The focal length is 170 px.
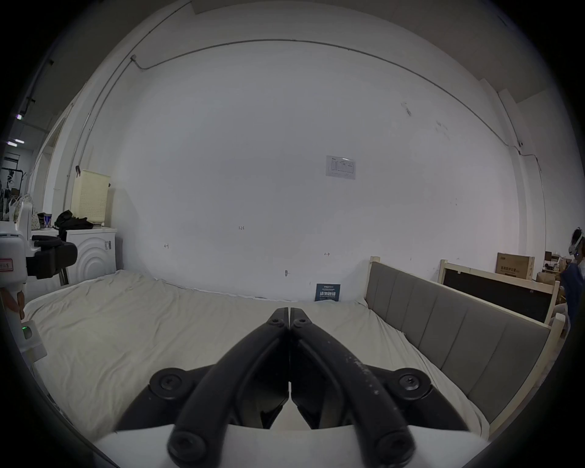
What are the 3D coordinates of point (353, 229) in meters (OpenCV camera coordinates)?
(0.434, -0.036, 1.192)

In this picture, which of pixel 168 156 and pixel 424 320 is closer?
pixel 424 320

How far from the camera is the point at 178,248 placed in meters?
1.149

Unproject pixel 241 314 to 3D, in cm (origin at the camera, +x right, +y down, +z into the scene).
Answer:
(-26.9, 42.4, 82.9)

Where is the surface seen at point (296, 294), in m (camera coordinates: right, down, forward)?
(0.024, 0.428, 1.182)

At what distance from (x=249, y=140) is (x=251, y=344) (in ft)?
4.420

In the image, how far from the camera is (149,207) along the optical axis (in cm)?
113.3

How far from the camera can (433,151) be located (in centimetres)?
120.4

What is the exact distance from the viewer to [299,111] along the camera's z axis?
1150 millimetres

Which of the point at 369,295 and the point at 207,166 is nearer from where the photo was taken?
the point at 369,295

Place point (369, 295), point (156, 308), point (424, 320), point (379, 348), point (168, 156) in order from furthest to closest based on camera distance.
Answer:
point (168, 156) > point (369, 295) > point (156, 308) > point (379, 348) > point (424, 320)

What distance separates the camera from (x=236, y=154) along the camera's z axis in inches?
45.10

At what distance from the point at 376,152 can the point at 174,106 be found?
1.899 m

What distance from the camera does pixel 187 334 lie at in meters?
0.548

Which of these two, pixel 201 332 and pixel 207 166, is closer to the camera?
pixel 201 332

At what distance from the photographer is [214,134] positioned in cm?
112.9

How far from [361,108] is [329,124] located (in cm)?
39.0

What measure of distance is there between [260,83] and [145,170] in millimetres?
1283

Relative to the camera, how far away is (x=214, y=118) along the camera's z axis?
1.122 metres

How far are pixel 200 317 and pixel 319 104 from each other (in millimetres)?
1681

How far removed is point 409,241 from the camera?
3.959 ft

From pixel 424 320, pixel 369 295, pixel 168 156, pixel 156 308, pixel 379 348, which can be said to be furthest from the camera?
pixel 168 156

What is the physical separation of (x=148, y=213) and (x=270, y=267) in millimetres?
1152
